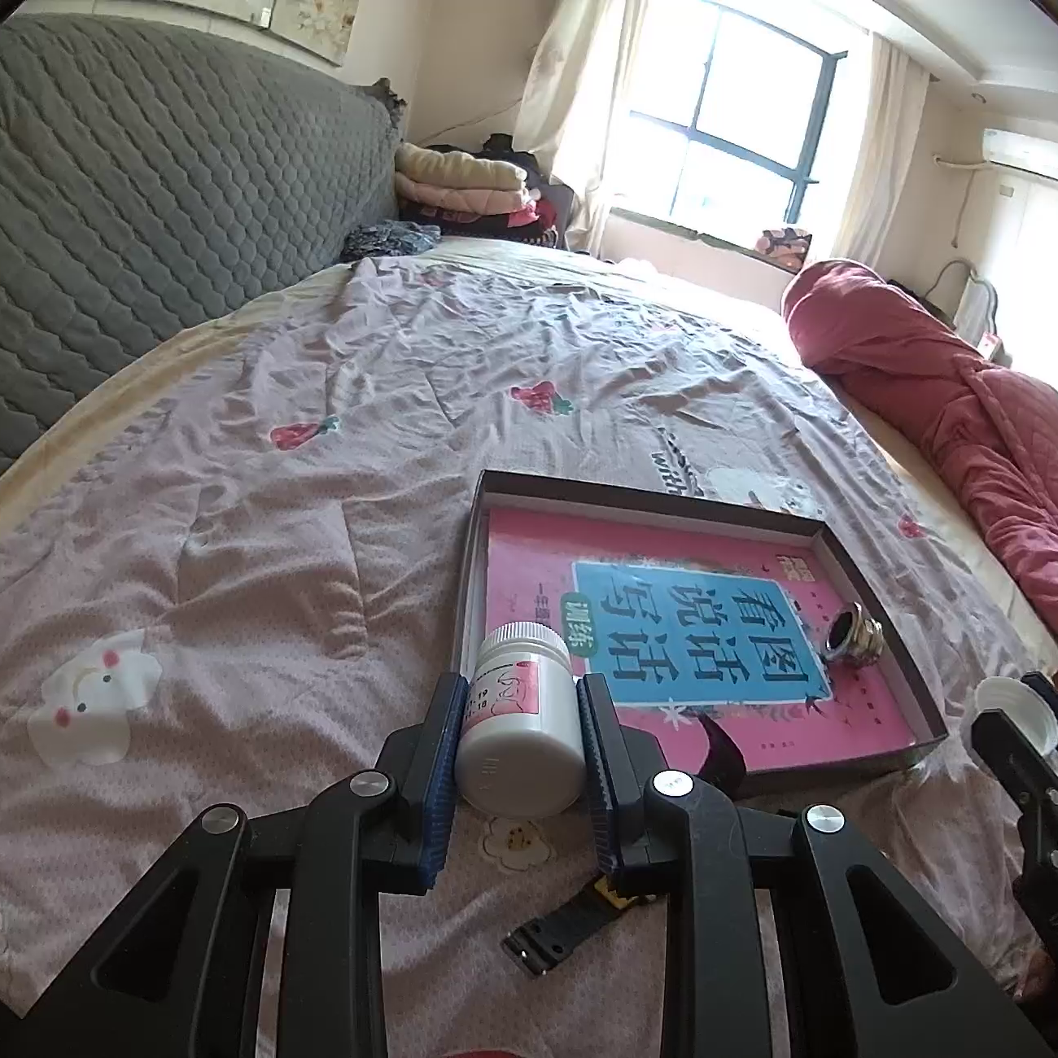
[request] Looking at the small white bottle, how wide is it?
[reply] approx. 0.9 inches
